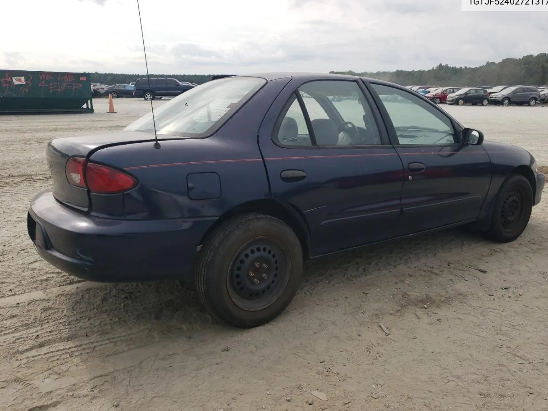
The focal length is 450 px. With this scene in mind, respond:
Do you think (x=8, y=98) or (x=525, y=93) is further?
(x=525, y=93)

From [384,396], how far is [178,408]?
3.35 feet

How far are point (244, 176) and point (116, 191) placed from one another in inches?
28.6

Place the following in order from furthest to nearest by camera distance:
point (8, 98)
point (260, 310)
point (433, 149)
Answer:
point (8, 98) > point (433, 149) > point (260, 310)

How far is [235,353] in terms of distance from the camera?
2.65 metres

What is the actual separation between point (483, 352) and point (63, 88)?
21.3 metres

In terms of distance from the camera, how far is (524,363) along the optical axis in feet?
8.38

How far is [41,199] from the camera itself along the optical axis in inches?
119

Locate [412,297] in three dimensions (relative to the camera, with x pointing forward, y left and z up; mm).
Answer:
(3346, -1023, -677)

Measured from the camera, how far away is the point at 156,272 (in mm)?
2570

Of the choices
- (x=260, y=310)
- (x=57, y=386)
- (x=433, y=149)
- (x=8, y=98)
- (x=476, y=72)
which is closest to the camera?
(x=57, y=386)

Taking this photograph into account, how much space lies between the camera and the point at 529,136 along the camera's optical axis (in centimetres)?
1332

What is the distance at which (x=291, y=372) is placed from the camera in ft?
8.13

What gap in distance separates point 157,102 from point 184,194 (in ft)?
95.1

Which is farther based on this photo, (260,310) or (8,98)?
(8,98)

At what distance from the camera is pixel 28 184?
21.0 ft

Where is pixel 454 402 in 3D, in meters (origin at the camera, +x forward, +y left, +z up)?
(2.25, -0.90, -0.98)

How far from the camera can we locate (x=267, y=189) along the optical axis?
2797 mm

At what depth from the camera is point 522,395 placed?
2299mm

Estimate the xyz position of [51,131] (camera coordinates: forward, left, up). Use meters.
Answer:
(13.14, 6.40, 2.12)

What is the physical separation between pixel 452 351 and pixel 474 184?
6.16 ft

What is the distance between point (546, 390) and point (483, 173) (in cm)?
220

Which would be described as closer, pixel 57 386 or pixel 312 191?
pixel 57 386
